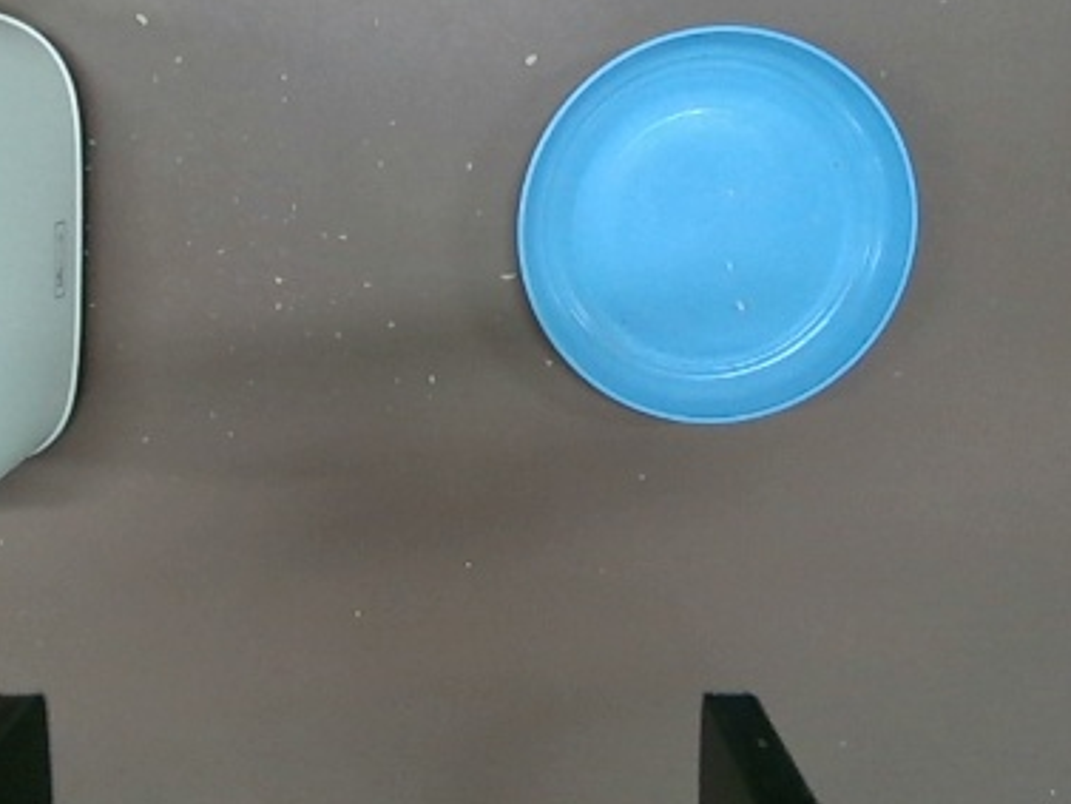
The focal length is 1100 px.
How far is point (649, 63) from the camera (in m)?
0.541
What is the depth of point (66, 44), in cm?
55.6
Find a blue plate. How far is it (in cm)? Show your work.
Location: (720, 208)
Edge pixels: (521, 224), (916, 224)
Size in pixels = 916 − 521 = 395 px
Actual size ≈ 19.7 cm
Distance from the camera = focal length × actual size ÷ size in pixels = 1100 × 19.7 ÷ 395 = 54.9 cm
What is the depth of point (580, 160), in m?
0.554
